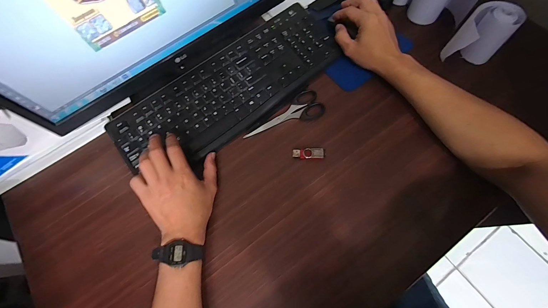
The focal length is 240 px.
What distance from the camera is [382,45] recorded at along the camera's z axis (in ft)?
1.37

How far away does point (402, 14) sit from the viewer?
20.42 inches

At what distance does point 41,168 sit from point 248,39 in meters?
0.44

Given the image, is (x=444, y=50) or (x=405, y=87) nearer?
(x=405, y=87)

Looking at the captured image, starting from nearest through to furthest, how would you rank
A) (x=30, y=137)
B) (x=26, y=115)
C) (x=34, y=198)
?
(x=26, y=115)
(x=30, y=137)
(x=34, y=198)

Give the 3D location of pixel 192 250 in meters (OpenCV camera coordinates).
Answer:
(-0.113, 0.134, 0.338)

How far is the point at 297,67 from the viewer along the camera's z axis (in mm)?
455

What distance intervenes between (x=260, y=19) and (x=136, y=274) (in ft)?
1.74

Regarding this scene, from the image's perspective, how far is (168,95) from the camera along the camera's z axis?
1.452 feet

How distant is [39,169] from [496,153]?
29.15 inches

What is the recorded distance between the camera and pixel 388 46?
0.42m

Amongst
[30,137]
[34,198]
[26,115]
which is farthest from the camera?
[34,198]

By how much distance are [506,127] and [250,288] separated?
1.393 ft

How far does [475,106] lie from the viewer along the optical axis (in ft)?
1.17

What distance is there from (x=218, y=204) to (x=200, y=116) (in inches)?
6.22

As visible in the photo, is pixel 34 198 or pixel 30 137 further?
pixel 34 198

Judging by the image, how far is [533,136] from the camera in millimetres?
327

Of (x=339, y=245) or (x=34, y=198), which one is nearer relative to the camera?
(x=339, y=245)

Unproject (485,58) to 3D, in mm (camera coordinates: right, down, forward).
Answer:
(391, -177, 451)

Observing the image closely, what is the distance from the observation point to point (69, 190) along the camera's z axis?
43.7cm

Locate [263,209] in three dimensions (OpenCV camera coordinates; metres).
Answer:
(-0.017, 0.092, 0.404)

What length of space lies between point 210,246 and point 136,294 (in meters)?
0.13

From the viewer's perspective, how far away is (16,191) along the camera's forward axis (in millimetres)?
439
